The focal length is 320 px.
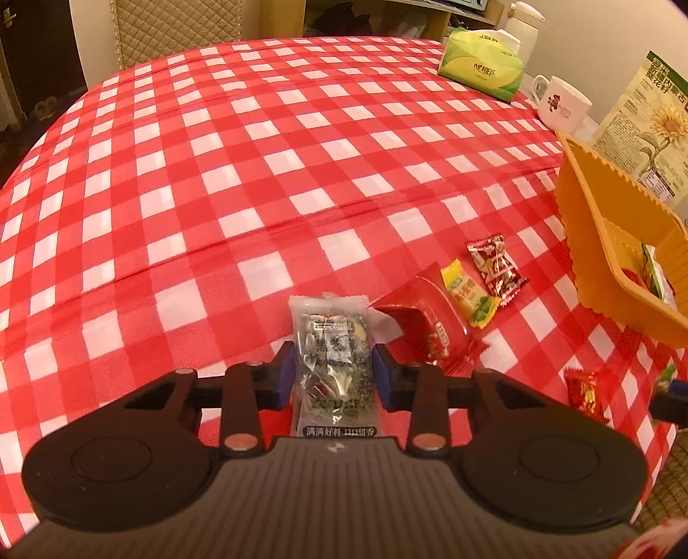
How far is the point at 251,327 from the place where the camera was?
18.0cm

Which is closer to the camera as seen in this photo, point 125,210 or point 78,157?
point 125,210

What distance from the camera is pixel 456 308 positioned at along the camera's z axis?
17.2 cm

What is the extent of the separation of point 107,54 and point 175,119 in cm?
105.2

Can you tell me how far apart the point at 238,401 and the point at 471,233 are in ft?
0.740

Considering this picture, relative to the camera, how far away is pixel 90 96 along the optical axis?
0.319m

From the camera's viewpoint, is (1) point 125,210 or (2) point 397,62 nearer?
(1) point 125,210

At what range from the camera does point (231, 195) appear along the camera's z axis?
0.235 meters

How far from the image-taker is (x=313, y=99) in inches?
13.08

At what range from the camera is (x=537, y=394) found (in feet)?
0.242

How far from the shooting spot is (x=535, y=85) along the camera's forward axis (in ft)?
1.353

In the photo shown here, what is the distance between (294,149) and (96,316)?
8.37 inches

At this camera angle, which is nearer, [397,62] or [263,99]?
[263,99]

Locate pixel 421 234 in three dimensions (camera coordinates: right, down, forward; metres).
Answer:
(0.064, -0.028, 0.234)

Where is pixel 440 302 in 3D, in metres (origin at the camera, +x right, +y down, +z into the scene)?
(0.058, 0.016, 0.170)

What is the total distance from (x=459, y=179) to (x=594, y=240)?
0.139 meters

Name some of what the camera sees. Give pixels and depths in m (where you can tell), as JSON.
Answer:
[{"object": "clear-wrapped grey snack packet", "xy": [329, 344]}, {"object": "yellow candy", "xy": [468, 297], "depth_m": 0.198}, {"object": "red-and-white checked tabletop", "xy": [258, 171], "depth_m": 0.253}, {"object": "dark red patterned candy", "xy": [497, 268], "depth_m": 0.213}, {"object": "large red packet", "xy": [425, 322], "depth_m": 0.163}]

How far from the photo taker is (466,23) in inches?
40.44
